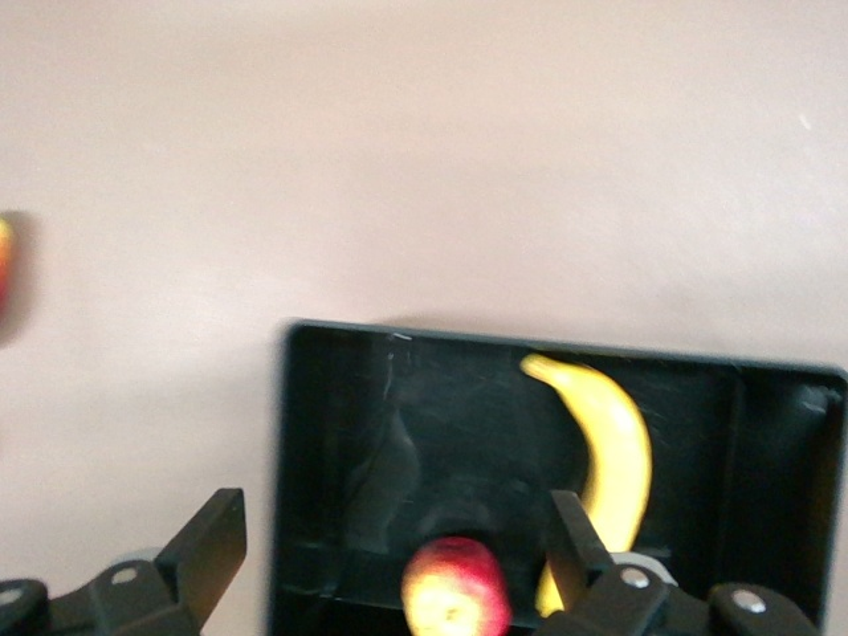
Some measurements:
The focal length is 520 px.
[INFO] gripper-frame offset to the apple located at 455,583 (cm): 2.8 to the right; 12.2 down; 15.9 forward
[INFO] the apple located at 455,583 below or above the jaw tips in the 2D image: below
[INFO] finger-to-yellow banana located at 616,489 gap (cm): 22.4
